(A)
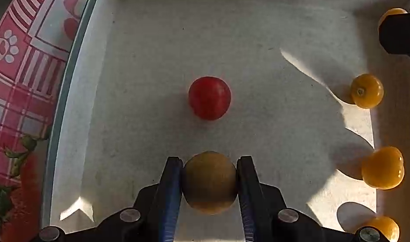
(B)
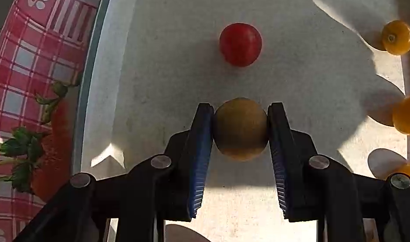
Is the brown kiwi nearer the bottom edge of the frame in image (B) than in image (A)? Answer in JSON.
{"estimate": "no"}
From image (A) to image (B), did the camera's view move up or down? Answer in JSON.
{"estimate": "down"}
